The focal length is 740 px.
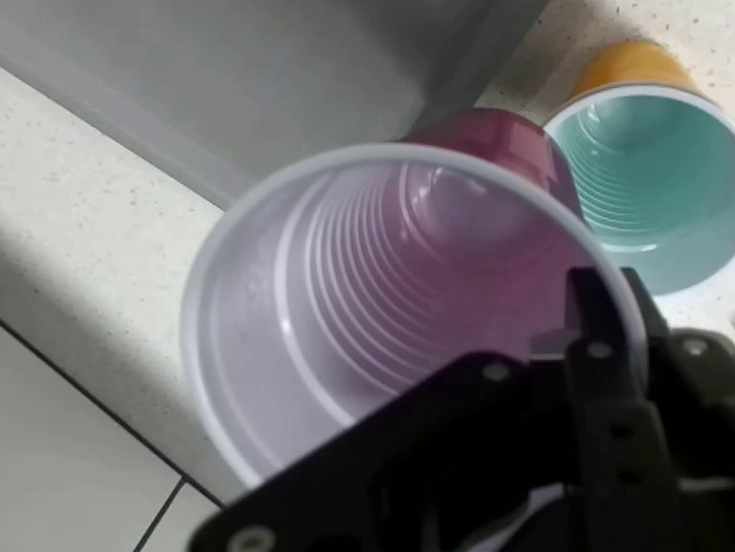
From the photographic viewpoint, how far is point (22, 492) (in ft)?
1.78

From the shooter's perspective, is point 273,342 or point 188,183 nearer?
point 273,342

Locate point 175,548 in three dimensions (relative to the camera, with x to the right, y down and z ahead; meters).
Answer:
(-0.141, 0.205, 0.594)

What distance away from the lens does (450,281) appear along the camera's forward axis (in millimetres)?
236

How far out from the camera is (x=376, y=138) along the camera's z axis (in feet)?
1.38

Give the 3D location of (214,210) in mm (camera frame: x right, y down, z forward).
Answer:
(-94, -41, 483)

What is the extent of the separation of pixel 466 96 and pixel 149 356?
314 millimetres

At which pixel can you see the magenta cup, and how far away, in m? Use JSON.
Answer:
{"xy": [383, 278], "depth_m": 0.225}

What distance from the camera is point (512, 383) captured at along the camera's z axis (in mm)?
116

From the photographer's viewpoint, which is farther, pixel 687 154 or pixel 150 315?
pixel 150 315

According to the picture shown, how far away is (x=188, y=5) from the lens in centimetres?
41.5

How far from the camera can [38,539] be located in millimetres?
533

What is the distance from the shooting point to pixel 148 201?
0.49 m

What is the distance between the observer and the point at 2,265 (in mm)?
564

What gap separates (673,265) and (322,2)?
8.86 inches

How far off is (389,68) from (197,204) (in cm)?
16.0

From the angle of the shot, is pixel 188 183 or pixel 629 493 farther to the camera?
pixel 188 183

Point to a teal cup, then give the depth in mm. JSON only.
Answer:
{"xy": [667, 175], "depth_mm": 336}

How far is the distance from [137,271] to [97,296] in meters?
0.04
